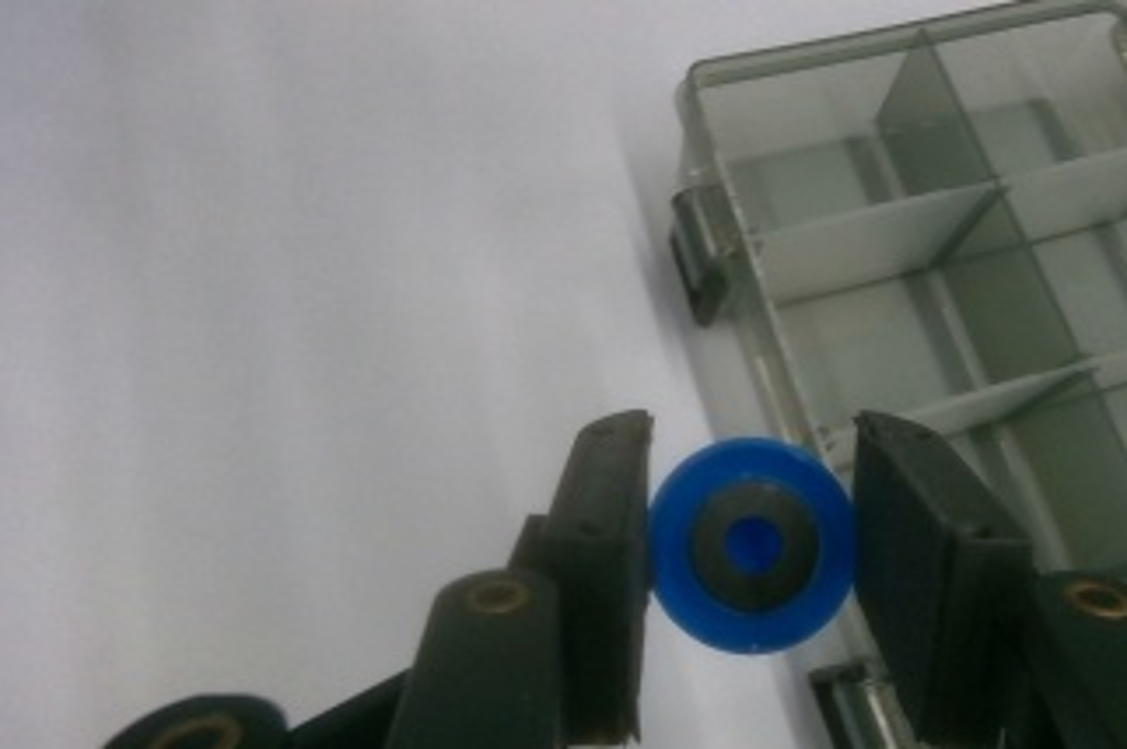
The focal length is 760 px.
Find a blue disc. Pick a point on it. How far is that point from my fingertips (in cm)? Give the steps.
Where the fingertips would meet: at (741, 464), depth ≈ 11.2 cm
Blue disc: at (750, 509), depth ≈ 8.5 cm
Ahead = object depth - fingertip depth = 8.5 - 11.2 = -2.7 cm
Right of the fingertips ≈ -0.1 cm
Down from the fingertips ≈ 0.3 cm
Straight-line distance = √(ahead² + right² + down²) = √((-2.7)² + (-0.1)² + 0.3²) = 2.7 cm
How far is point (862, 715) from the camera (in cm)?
15.5
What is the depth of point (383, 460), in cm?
18.9
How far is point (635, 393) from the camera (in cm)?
19.9
